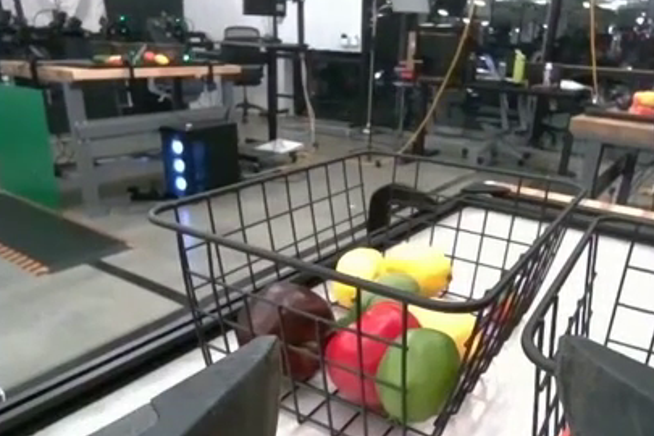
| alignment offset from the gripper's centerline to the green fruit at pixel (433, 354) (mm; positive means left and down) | (-24, 90) |
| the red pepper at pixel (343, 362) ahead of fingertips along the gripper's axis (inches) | 7 |
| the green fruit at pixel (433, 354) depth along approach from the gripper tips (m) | 0.17 |
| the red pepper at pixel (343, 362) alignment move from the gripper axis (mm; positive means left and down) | (29, 109) |
